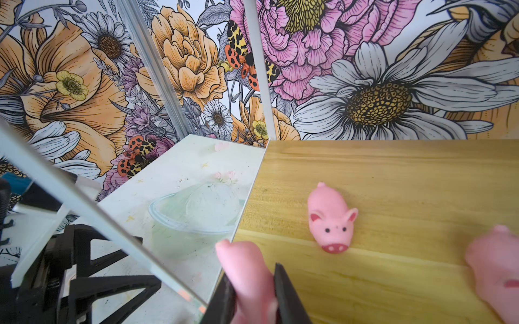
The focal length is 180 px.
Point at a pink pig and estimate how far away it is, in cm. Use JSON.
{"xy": [244, 260], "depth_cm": 8.2}
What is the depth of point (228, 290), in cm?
7.5
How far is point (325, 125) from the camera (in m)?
0.430
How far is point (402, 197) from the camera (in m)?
0.157
